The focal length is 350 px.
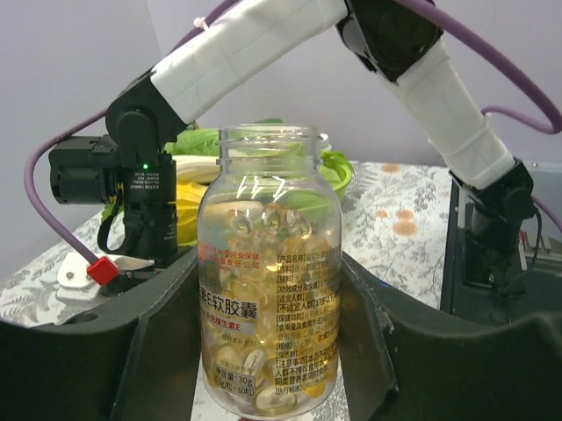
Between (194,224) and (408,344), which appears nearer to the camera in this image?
(408,344)

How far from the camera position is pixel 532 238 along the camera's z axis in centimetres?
50.8

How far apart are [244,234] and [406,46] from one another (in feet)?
0.938

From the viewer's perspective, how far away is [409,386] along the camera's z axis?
0.203ft

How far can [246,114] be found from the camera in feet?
2.934

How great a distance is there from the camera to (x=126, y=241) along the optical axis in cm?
36.2

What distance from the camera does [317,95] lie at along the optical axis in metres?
0.790

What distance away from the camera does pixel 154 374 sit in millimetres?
78

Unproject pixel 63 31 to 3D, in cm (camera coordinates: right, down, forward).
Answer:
(-41.1, -35.7, 66.5)

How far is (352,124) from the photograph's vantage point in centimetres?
79.5

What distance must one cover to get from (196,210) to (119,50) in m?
0.526

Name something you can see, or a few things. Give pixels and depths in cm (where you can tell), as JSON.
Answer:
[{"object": "yellowish pills", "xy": [263, 237], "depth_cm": 10.0}, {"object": "small clear jar", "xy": [270, 289]}]

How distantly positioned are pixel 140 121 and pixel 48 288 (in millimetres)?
429

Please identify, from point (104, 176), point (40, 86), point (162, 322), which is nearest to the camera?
point (162, 322)

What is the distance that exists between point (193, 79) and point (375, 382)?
0.290m

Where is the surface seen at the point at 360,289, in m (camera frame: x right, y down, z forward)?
(0.024, 0.021, 0.096)

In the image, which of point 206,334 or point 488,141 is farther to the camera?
point 488,141

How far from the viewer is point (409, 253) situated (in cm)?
52.3
